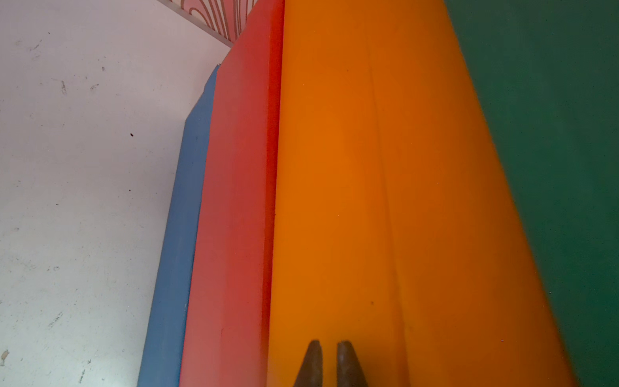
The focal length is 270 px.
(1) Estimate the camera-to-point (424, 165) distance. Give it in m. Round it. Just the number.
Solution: 0.09
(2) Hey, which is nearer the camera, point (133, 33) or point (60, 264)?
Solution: point (60, 264)
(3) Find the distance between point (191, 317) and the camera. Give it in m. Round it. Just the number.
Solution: 0.21
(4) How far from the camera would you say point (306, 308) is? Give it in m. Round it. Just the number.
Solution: 0.12
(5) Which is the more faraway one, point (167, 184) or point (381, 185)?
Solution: point (167, 184)
